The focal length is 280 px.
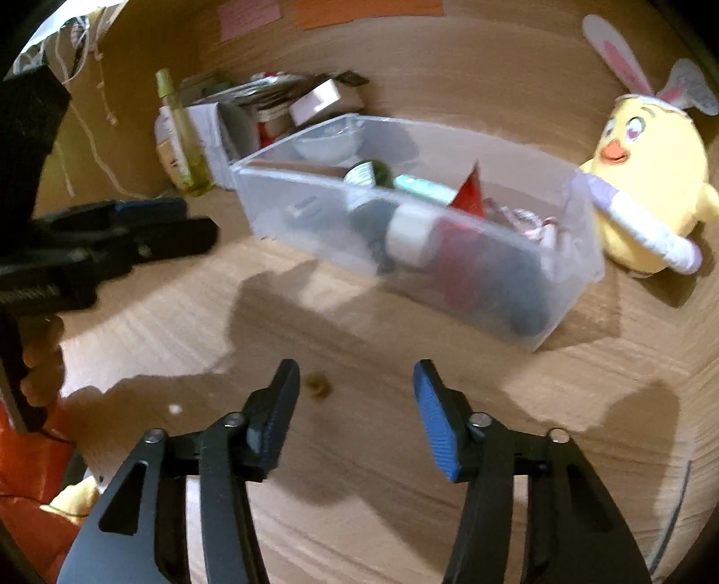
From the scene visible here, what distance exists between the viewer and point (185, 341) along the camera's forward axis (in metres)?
0.180

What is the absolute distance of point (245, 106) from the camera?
27.1 centimetres

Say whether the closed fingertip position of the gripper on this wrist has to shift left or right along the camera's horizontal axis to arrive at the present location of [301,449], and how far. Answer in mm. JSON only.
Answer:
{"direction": "left", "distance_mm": 28}

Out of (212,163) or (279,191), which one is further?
(212,163)

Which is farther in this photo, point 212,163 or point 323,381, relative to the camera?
point 212,163

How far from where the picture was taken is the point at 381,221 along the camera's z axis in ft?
0.490

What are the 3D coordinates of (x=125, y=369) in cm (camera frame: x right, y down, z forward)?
(-18.8, 5.9, 16.5)

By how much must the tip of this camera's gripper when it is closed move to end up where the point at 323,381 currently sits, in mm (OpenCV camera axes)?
(-18, 11, 23)

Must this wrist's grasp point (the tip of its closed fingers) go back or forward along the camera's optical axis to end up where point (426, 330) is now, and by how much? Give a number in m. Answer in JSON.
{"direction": "forward", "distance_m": 0.038}

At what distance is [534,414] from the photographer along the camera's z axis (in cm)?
12.0

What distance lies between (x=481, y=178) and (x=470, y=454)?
0.839 ft

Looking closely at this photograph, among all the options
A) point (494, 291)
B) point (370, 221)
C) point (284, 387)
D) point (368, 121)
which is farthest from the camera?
point (368, 121)

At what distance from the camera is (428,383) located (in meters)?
0.098

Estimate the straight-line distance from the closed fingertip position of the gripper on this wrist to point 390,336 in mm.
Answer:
46

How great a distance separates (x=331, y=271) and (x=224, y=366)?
0.346 feet

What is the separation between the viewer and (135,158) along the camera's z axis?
1.101 feet

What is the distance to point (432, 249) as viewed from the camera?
5.58 inches

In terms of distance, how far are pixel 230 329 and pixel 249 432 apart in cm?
12.7

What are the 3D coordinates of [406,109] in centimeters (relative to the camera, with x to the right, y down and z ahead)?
(7.0, -25.4, 30.7)

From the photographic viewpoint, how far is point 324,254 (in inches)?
8.48

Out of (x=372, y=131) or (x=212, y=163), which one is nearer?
(x=372, y=131)

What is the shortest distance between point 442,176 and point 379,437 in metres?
0.255

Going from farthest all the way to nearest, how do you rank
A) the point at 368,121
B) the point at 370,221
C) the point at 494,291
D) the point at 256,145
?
1. the point at 256,145
2. the point at 368,121
3. the point at 370,221
4. the point at 494,291

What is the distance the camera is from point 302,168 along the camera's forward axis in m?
0.206

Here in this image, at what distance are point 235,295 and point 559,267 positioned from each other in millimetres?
214

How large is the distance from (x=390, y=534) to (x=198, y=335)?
180 mm

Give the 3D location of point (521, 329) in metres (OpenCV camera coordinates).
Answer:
(0.096, 0.018, 0.138)
